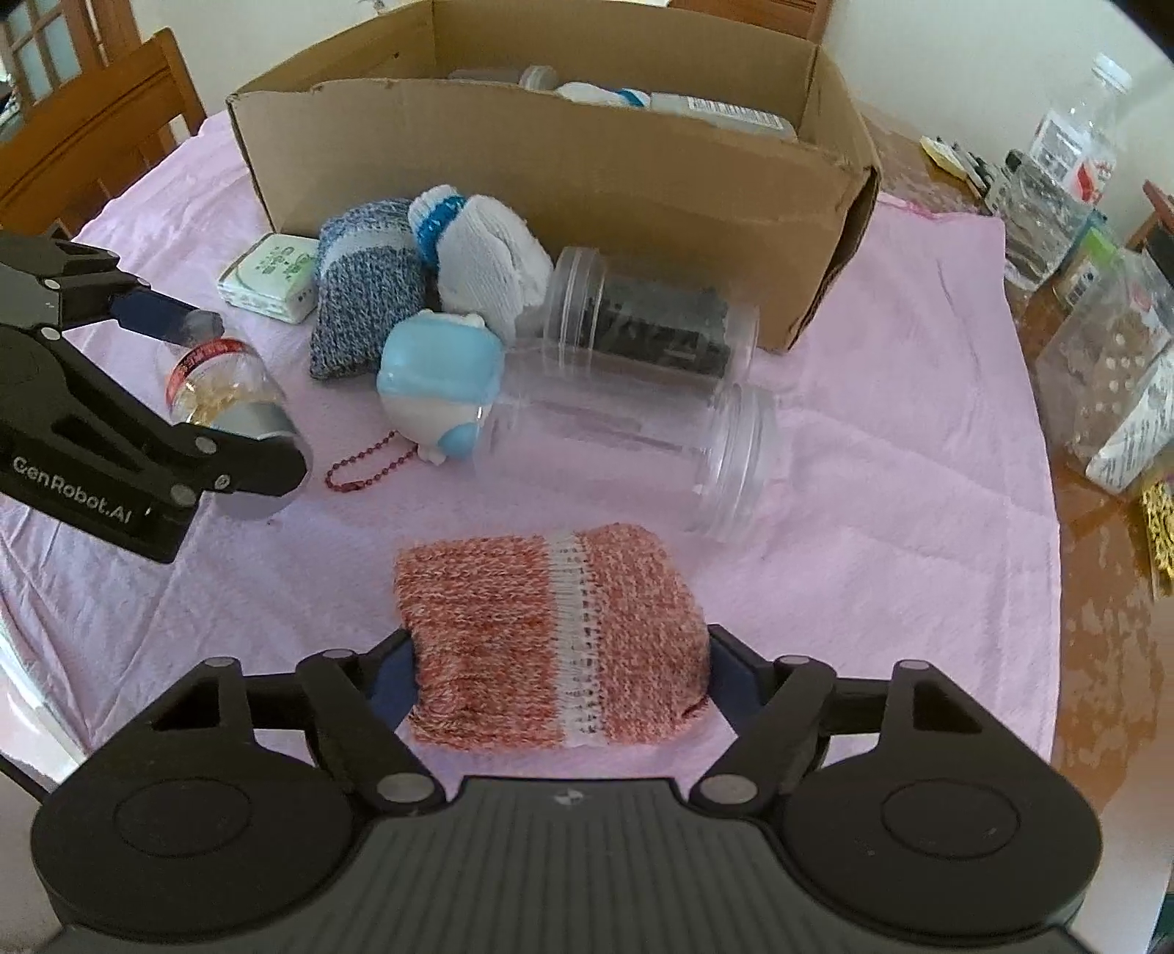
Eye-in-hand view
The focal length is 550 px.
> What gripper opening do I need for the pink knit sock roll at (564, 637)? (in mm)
69 mm.
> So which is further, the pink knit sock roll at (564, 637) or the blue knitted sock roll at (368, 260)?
The blue knitted sock roll.
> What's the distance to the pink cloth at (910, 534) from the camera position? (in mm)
192 mm.
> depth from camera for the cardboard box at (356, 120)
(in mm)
176 mm.
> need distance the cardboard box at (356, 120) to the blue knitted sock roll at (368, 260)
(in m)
0.066 m.
